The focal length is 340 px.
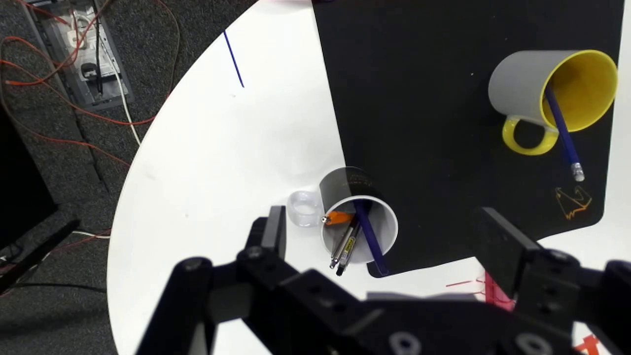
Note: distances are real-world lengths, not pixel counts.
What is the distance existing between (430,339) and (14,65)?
4.563 ft

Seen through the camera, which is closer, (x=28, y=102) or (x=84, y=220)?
(x=28, y=102)

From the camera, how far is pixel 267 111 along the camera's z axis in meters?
0.42

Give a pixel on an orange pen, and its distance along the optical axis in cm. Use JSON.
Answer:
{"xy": [339, 217], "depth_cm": 38.1}

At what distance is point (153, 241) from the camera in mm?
475

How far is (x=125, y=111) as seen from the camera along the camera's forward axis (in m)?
1.10

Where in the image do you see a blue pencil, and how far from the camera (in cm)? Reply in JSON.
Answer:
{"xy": [564, 129], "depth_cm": 34.9}

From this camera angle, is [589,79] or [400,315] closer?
[400,315]

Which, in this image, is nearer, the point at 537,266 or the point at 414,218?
the point at 537,266

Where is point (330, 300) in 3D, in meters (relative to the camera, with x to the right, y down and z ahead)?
(0.005, 0.032, 0.087)

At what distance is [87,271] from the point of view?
1289mm

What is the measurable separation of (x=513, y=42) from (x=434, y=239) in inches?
11.15

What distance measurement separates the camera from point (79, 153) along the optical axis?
1.13m

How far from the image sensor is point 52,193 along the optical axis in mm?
1171

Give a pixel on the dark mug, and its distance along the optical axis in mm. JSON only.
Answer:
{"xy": [345, 179], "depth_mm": 414}

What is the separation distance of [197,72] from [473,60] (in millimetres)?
337

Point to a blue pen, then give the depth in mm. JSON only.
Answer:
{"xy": [371, 236], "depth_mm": 393}

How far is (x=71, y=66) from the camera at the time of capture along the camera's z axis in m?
1.05

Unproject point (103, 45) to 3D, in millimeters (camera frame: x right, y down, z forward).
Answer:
(-632, -404, 1033)

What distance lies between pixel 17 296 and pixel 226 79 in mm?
1493

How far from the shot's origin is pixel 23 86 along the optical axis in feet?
3.46
